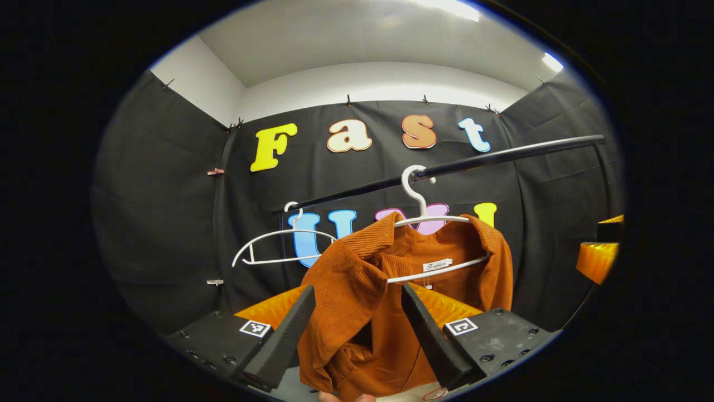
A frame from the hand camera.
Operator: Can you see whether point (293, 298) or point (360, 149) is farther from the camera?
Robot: Of the pair point (293, 298) and point (360, 149), the one farther out is point (360, 149).
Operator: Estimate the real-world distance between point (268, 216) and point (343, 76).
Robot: The distance of point (268, 216) from point (343, 76) is about 1.603 m.
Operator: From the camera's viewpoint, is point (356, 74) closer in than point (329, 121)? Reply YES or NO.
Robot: NO
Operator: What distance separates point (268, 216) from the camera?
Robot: Point (268, 216) is at a depth of 0.838 m.
